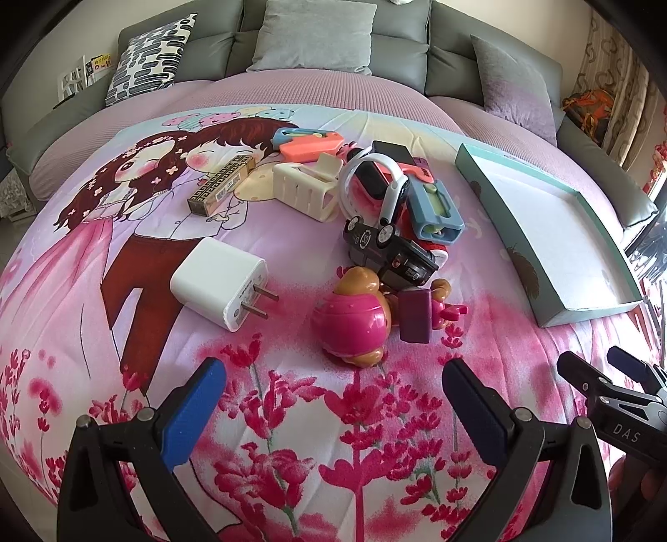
**I want to know how far the spot at [204, 212] is from the camera. (Unit: inches) Return JSON.**
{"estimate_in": 7.1}

**The spot at [544, 357] is it farther from camera than the spot at [366, 337]? Return JSON.**
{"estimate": true}

**What distance is the spot at [138, 378] from the camera at? (Unit: inches) Return JSON.**
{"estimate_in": 4.1}

**what depth is the spot at [420, 436] at
(Unit: inches) Return JSON.**
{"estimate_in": 4.1}

